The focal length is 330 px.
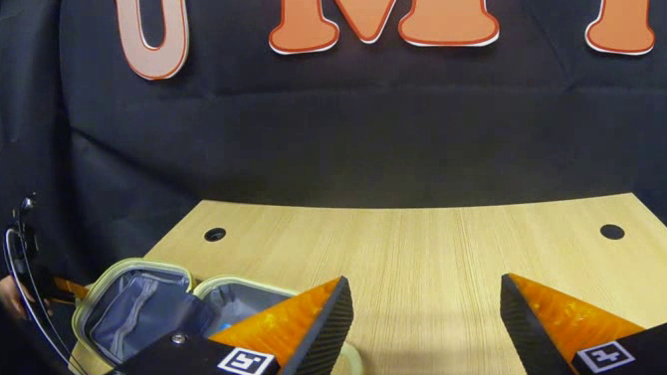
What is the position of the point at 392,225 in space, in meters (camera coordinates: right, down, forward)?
(0.116, 0.087, 0.630)

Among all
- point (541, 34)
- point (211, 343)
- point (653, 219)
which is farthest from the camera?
point (653, 219)

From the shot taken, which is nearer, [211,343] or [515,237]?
[211,343]

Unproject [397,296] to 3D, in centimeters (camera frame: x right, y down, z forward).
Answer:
(9.1, 19.9, 47.5)

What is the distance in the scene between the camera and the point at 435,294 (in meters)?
0.46

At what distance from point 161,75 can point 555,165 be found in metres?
0.82

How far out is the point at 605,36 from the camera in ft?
1.00

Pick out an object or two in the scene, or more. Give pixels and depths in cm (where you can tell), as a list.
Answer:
- wooden counter (435,255): 53.6 cm
- opened suitcase (145,310)

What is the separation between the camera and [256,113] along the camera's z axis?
572mm

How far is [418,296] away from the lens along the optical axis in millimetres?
466

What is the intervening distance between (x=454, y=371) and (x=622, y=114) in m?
0.56

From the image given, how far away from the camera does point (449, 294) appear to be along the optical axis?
45.3 centimetres

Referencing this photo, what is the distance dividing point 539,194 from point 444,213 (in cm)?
20.5

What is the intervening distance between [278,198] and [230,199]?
0.443 feet

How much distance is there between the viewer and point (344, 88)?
0.50m

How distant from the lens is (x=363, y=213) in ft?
2.23

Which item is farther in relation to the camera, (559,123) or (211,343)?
(559,123)

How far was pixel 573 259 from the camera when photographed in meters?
0.43
